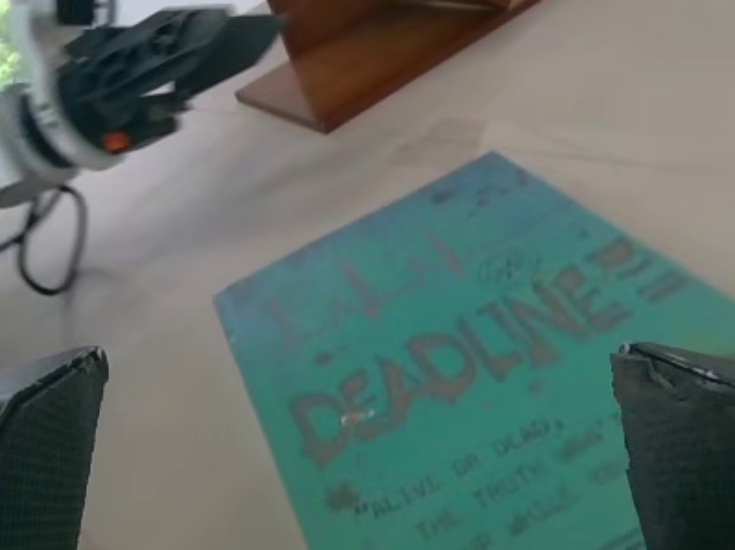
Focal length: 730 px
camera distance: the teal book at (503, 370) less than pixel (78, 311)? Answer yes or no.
yes
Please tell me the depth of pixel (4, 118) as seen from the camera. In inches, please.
14.7 inches
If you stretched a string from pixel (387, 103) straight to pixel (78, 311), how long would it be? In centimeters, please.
26.0 centimeters
